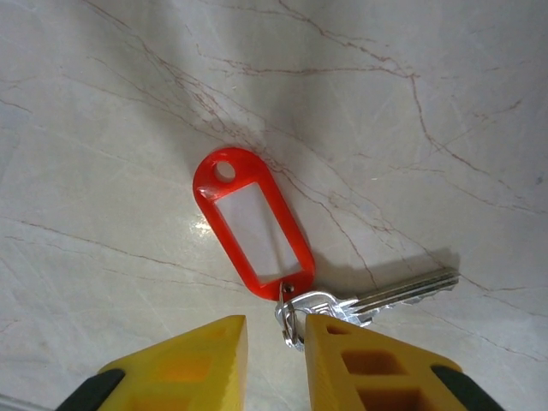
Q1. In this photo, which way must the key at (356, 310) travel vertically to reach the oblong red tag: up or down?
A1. up

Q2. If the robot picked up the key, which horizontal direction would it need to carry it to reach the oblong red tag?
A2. left

